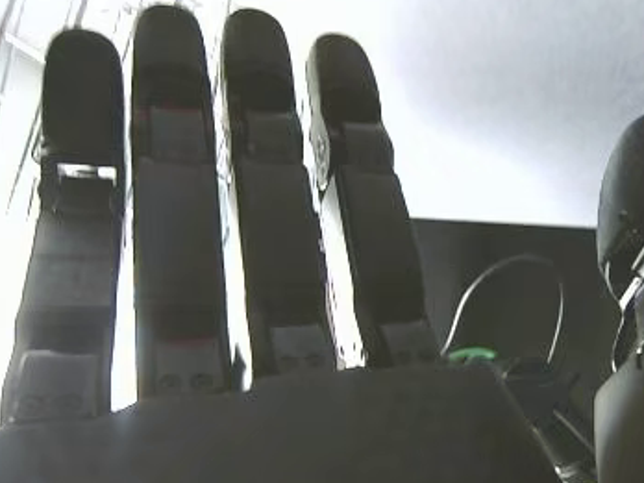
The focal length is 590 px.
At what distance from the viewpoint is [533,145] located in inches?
16.84

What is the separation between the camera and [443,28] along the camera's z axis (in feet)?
1.056

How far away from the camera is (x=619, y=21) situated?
0.284 m

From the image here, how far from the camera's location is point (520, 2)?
0.289 meters

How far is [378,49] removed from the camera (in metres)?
0.354

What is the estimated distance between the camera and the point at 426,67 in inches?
14.21

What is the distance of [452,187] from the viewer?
0.533 meters
